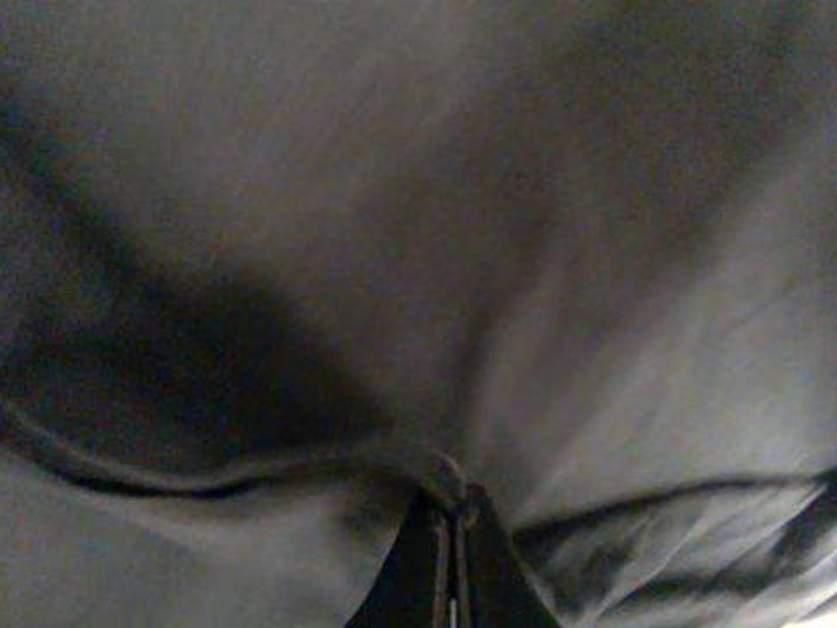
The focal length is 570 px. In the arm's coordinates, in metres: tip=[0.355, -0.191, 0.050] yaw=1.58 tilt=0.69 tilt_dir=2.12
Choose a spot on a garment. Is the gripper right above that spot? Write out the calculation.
Garment: at (354, 253)
Spot straight below the gripper: (309, 416)
Gap right in the image ~ 0.013 m
Gap up in the image ~ 0.043 m
Image right, in the arm's axes = (cos(yaw), sin(yaw)) = (cos(1.58), sin(1.58)) = (-0.009, 1.000)
Image up, in the arm's axes = (-sin(yaw), cos(yaw)) = (-1.000, -0.009)
Move = gap right * image right + gap up * image up = 0.013 * (-0.009, 1.000) + 0.043 * (-1.000, -0.009) = (-0.043, 0.013) m
Goal = tip + move = (0.355, -0.191) + (-0.043, 0.013) = (0.312, -0.178) m
Distance to move = sqrt((-0.043)**2 + 0.013**2) = 0.045 m
Lined up (within 0.02 m)? 0.045 >= 0.02, so no
